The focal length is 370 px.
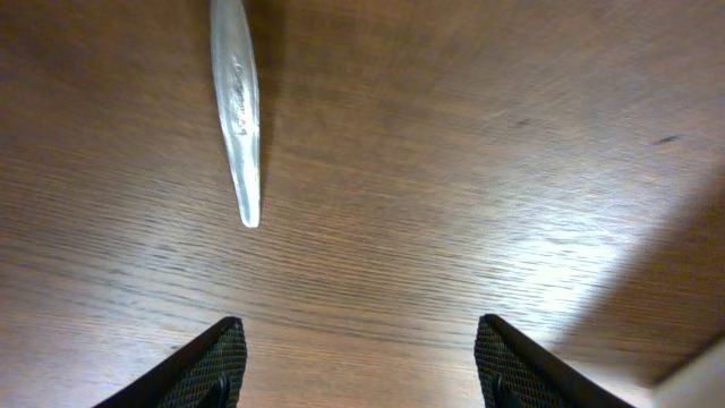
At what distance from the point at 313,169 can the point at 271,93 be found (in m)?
0.029

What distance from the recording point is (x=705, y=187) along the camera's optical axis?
13.5 cm

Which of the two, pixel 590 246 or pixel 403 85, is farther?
pixel 590 246

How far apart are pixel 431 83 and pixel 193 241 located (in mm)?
109

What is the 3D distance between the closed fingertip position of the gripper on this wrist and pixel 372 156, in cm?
6.0

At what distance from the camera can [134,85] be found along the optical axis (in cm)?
11.4

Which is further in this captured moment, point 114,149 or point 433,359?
point 433,359

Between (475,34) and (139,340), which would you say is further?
(139,340)

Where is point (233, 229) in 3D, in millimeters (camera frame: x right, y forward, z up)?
(-51, 144, -10)

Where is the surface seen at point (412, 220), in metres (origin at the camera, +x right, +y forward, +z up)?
(0.019, 0.142, -0.006)

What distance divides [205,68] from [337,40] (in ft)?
0.134

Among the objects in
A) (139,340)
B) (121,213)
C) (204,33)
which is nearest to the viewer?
(204,33)

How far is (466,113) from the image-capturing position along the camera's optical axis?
0.119 metres

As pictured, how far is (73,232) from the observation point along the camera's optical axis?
0.476 feet

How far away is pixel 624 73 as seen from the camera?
11.2 centimetres

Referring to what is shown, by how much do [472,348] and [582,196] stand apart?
9.4 cm

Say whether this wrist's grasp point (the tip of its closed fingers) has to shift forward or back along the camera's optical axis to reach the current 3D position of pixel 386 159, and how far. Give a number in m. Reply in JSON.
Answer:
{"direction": "forward", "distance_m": 0.033}

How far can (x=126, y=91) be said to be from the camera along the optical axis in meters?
0.115

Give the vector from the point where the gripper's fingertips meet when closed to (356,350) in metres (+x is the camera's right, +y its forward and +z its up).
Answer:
(-0.003, 0.091, -0.040)

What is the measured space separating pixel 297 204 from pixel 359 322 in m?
0.071

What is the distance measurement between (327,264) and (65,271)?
0.373 ft

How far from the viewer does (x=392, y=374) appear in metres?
0.198

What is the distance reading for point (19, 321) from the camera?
173 millimetres

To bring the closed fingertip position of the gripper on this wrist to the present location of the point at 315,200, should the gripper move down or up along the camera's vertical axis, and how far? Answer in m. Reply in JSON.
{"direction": "up", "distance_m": 0.036}

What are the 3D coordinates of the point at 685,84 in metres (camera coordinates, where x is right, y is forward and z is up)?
(0.101, 0.114, 0.038)

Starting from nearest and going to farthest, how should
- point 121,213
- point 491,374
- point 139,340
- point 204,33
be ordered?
1. point 491,374
2. point 204,33
3. point 121,213
4. point 139,340

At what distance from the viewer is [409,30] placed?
0.106 metres
